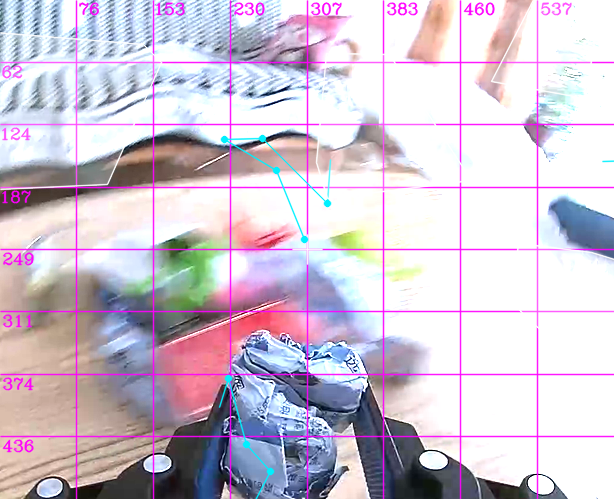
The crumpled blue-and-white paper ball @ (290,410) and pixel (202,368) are 11 cm apart.
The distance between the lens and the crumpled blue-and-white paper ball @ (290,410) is 9 cm.
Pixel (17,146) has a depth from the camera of 62 cm.
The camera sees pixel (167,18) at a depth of 111 cm.
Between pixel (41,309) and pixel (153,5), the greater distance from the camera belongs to pixel (153,5).
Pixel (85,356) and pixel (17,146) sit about 72 cm from each other.
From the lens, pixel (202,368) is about 19 cm away.
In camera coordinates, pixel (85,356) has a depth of 21 cm.
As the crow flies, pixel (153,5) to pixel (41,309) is 133 cm.
